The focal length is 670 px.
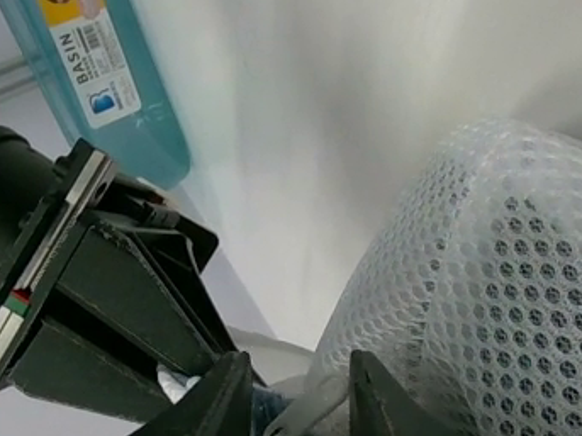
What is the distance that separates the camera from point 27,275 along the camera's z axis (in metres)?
0.19

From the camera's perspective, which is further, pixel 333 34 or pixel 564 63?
pixel 333 34

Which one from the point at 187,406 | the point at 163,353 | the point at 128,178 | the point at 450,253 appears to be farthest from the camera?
the point at 128,178

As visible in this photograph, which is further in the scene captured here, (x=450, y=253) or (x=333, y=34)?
(x=333, y=34)

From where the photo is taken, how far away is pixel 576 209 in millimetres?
136

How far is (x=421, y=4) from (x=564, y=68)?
58 mm

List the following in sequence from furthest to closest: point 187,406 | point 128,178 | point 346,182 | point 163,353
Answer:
point 346,182, point 128,178, point 163,353, point 187,406

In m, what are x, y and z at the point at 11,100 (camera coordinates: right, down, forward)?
(-0.346, -0.143, 0.836)

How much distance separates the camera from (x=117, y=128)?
0.57 m

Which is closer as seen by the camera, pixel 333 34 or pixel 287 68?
pixel 333 34

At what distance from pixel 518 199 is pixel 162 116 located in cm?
48.7

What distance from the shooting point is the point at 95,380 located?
0.19 m

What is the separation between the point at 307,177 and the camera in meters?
0.36

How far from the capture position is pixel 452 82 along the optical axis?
8.39 inches

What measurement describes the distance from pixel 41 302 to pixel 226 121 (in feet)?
0.94

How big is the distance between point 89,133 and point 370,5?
1.234ft

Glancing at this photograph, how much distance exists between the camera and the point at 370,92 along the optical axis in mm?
262

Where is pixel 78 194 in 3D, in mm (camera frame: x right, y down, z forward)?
(-62, -7, 195)

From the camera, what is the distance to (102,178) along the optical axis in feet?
0.66

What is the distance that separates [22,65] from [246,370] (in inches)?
31.99

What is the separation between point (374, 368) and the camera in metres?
0.13

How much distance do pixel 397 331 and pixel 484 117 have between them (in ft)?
0.27

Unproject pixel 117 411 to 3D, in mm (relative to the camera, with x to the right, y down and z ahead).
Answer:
(-50, 56, 186)
